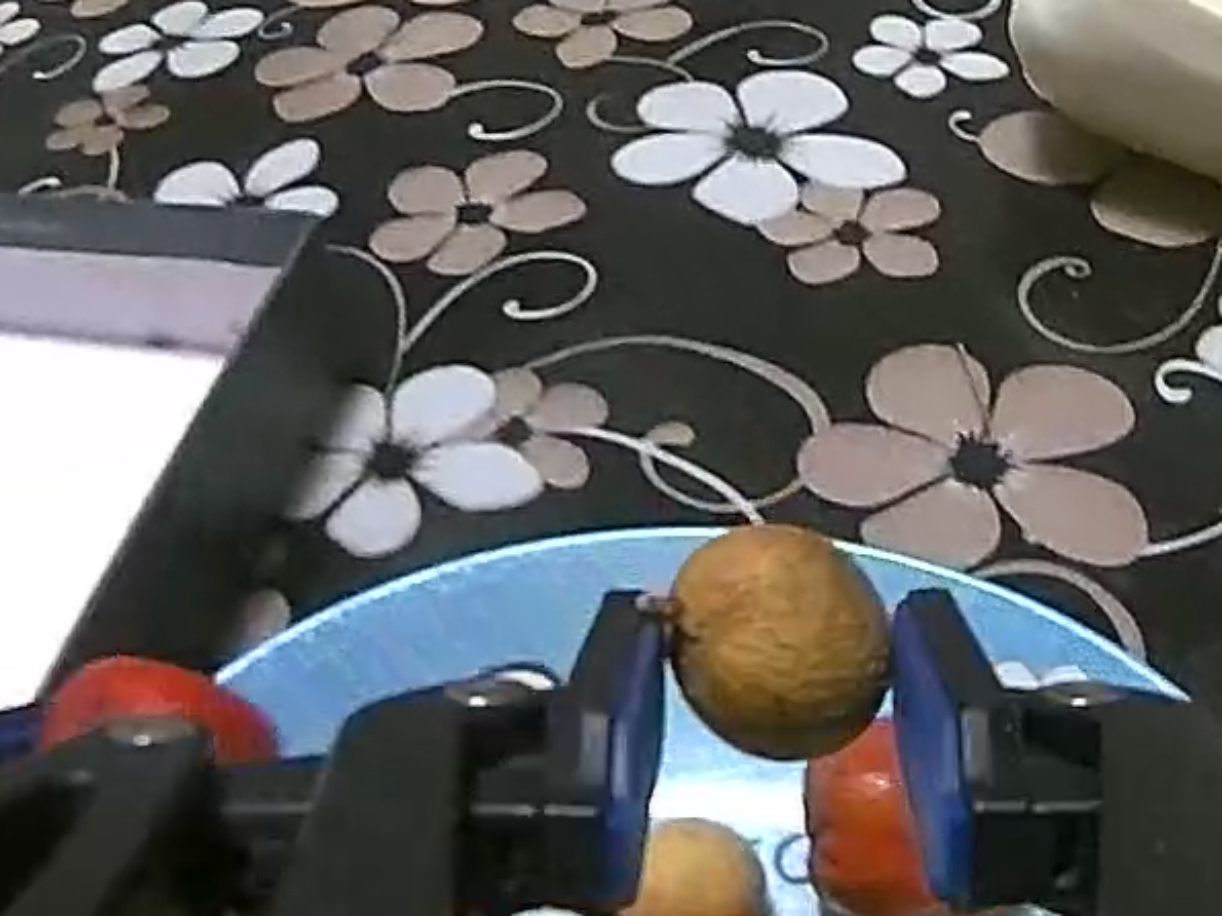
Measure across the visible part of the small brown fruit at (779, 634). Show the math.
Physical span ≈ 2.2 cm
Opposite edges: (762, 524), (800, 763)
Span in the image = √((800 − 762)² + (763 − 524)²) = 242 px
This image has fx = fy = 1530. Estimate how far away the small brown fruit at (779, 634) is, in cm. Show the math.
Depth = focal length × physical span / span in the image = 1530 × 2.2 / 242 = 13.9 cm
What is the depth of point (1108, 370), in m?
0.334
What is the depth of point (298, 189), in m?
0.407
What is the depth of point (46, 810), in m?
0.076
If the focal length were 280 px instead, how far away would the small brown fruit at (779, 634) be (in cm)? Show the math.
Depth = focal length × physical span / span in the image = 280 × 2.2 / 242 = 2.5 cm
